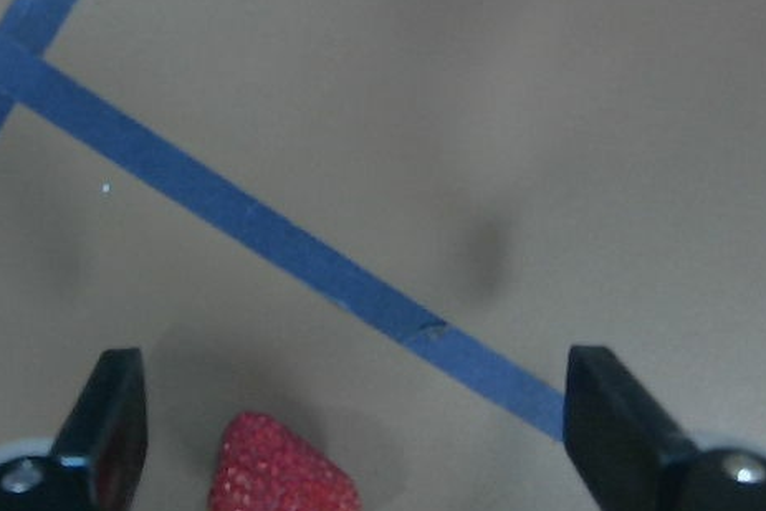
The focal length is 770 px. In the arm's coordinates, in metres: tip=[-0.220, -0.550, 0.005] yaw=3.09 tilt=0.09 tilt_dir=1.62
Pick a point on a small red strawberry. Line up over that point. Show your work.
Small red strawberry: at (282, 505)
Going straight down, the gripper lands at: (351, 358)
Gap right in the picture ≈ -0.014 m
Gap up in the picture ≈ -0.020 m
Picture right, in the arm's axes = (cos(yaw), sin(yaw)) = (cos(3.09), sin(3.09)) = (-0.999, 0.052)
Picture up, in the arm's axes = (-sin(yaw), cos(yaw)) = (-0.052, -0.999)
Move = gap right × picture right + gap up × picture up = -0.014 × (-0.999, 0.052) + (-0.020) × (-0.052, -0.999) = (0.015, 0.019) m
Goal = tip + move = (-0.220, -0.550) + (0.015, 0.019) = (-0.205, -0.531) m
Length of the move = √(0.015² + 0.019²) = 0.024 m
Lined up to begin with (within 0.02 m)? 0.024 ≥ 0.02, so no
